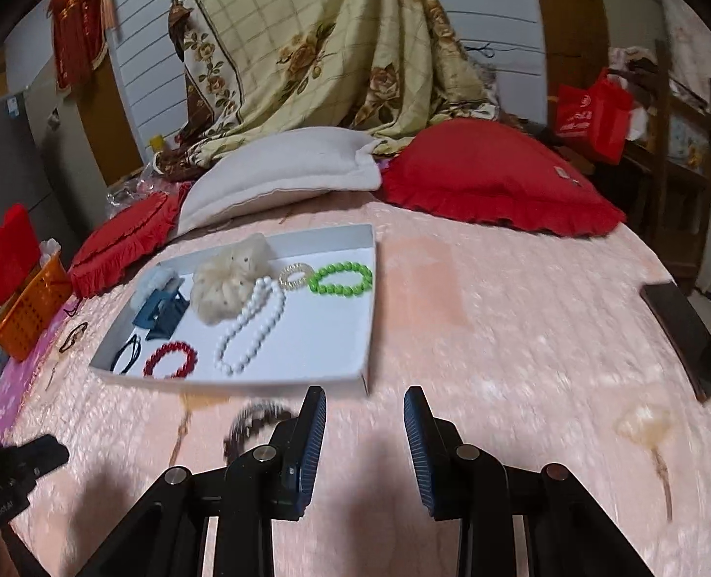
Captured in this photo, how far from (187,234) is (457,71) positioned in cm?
88.1

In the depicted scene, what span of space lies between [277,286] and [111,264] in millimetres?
387

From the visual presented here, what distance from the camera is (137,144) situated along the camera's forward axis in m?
1.029

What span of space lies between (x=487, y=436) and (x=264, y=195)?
42.9cm

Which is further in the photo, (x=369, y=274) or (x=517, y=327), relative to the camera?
(x=369, y=274)

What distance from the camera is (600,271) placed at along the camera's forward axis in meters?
0.265

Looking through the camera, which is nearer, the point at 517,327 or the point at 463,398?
the point at 463,398

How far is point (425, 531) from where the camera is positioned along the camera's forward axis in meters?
0.129

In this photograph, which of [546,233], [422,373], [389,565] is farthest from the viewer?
[546,233]

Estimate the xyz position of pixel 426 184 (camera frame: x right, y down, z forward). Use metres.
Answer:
(0.104, -0.157, 0.423)

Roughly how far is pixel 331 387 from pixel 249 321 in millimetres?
139

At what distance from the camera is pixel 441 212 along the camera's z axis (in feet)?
1.296

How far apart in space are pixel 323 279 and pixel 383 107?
2.571 ft

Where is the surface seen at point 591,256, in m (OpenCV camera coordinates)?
(0.288, -0.047, 0.287)

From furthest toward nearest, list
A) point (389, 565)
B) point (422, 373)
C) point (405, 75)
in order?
point (405, 75), point (422, 373), point (389, 565)

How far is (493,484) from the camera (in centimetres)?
5.7

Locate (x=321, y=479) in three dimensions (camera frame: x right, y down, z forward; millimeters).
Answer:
(-23, 123, 166)

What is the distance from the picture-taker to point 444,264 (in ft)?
1.009

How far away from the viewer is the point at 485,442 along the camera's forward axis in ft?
0.541

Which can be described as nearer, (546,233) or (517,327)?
(517,327)

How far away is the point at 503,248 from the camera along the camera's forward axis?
0.321 m

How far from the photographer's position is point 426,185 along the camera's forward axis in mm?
423

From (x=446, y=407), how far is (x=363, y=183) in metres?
0.324
